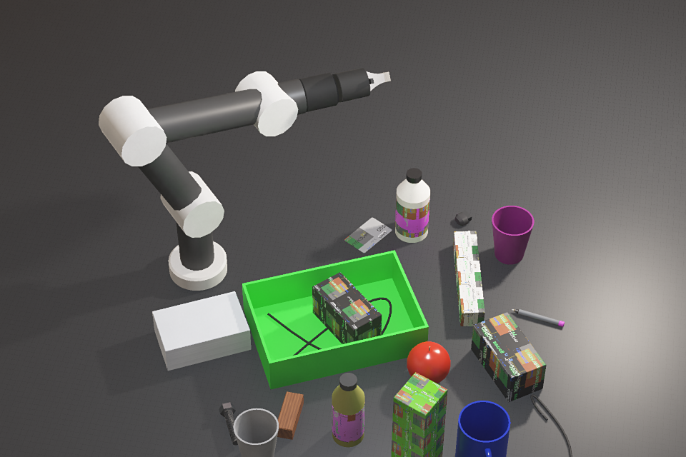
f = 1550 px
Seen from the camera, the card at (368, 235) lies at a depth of 3.09 m.
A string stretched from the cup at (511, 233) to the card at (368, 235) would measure 0.28 m.
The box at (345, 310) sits 2.85 m from the camera.
